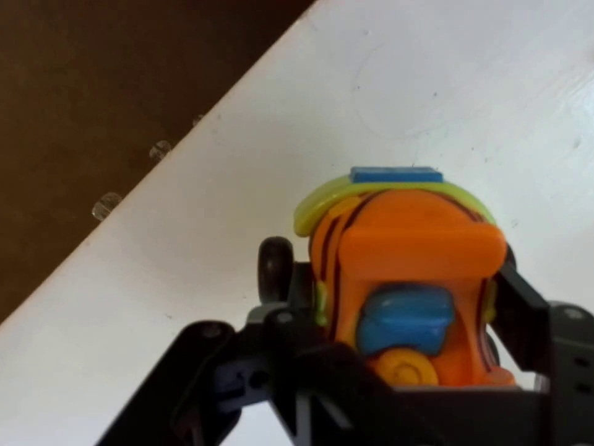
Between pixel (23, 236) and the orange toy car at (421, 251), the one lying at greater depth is pixel (23, 236).
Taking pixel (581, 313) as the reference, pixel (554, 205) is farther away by 4.4 in.
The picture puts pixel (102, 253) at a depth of 9.5 in.
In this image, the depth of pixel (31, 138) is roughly 38.8 in.
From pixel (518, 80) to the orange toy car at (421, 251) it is 5.1 in.
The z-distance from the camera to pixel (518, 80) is 8.2 in.
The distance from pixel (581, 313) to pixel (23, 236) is 47.1 in.
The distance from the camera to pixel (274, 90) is 8.2 in.
